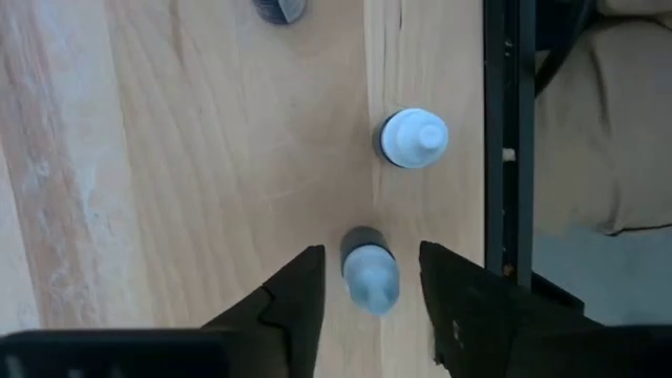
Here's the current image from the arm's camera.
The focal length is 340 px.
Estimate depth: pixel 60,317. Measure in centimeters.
14.1 cm
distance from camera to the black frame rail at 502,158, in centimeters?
13.6 cm
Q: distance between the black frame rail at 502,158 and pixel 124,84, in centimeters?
14.9 cm
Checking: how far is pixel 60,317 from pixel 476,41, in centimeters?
20.1 cm
